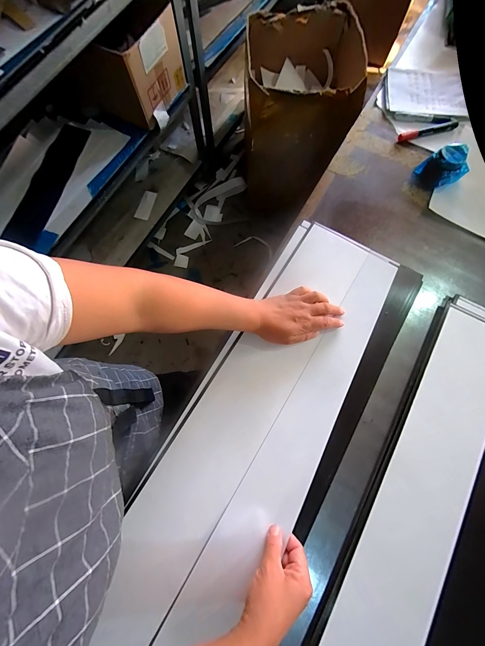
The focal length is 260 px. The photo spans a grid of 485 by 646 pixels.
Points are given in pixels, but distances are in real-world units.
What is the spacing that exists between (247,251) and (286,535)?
125.2cm

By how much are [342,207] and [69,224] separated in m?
0.879

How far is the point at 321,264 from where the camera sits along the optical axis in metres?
0.504

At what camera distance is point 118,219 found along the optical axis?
129.1 centimetres

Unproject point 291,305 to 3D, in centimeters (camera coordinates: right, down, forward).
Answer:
(8.3, -2.9, 44.1)

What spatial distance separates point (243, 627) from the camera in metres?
0.294

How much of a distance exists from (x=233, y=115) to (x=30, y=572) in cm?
177.4

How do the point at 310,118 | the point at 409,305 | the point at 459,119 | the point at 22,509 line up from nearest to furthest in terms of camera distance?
the point at 22,509 → the point at 409,305 → the point at 459,119 → the point at 310,118

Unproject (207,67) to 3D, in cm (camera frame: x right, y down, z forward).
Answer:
(-13.9, -101.8, 104.7)

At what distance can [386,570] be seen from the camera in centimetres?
40.1

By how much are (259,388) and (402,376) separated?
0.244 meters

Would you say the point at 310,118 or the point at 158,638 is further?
the point at 310,118

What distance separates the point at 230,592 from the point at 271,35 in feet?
5.703

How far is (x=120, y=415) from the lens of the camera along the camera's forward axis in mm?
460

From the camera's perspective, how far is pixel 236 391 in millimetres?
446

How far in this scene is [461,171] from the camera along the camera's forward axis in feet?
1.688

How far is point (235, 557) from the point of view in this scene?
375mm

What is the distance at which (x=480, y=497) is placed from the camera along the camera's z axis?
1.445 ft

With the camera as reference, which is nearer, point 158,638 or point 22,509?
point 22,509

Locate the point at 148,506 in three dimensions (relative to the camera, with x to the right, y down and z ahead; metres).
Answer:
(-0.142, 0.277, 0.397)

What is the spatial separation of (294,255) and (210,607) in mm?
566

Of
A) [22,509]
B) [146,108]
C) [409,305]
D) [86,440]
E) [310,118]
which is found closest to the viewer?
[22,509]

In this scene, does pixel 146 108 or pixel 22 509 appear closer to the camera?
pixel 22 509
